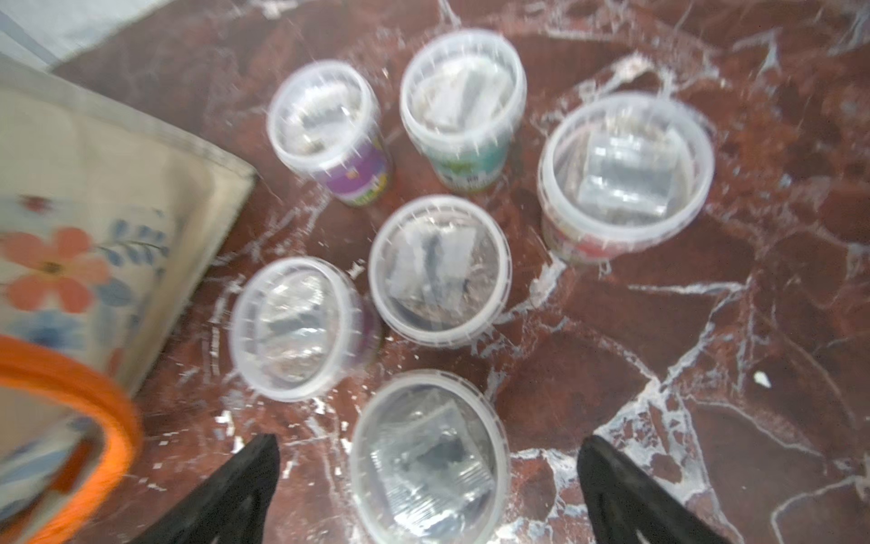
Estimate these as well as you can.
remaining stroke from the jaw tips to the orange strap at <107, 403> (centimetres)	3.8
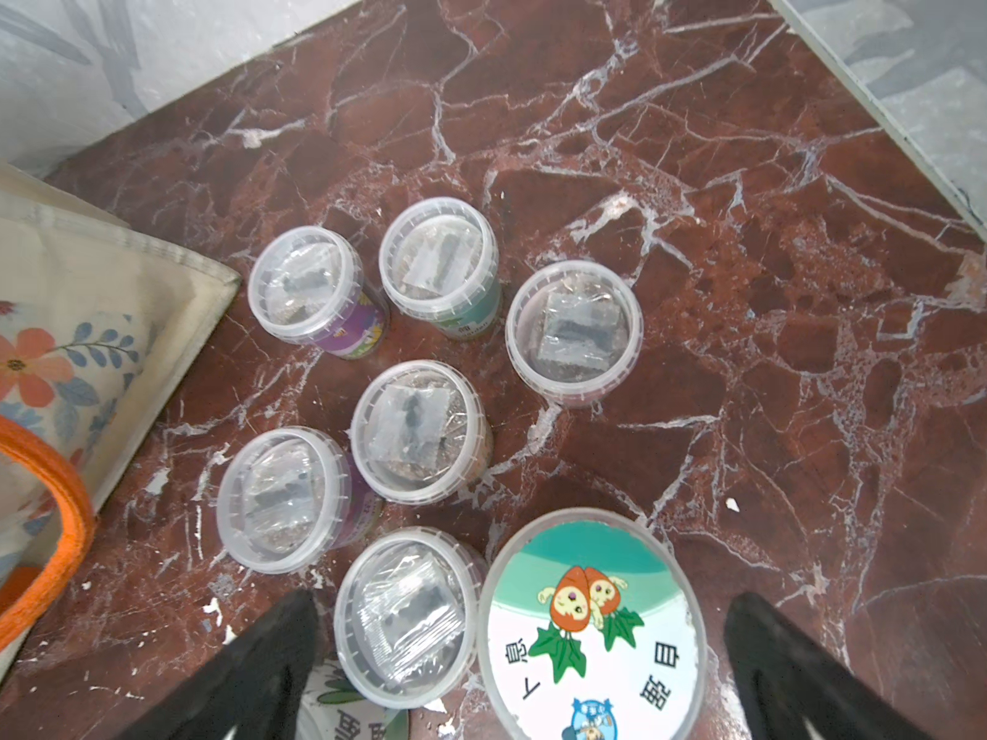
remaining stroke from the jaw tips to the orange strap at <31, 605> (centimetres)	7.8
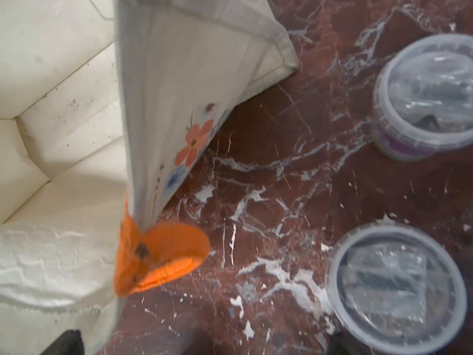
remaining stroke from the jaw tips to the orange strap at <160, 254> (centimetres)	3.3
